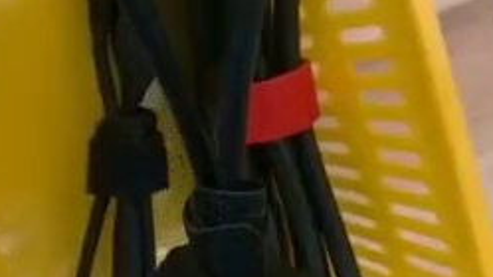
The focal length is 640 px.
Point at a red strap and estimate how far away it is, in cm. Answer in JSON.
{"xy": [282, 95], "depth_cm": 12.6}
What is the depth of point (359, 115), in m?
0.141
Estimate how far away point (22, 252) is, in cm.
16.4
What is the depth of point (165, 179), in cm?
14.9
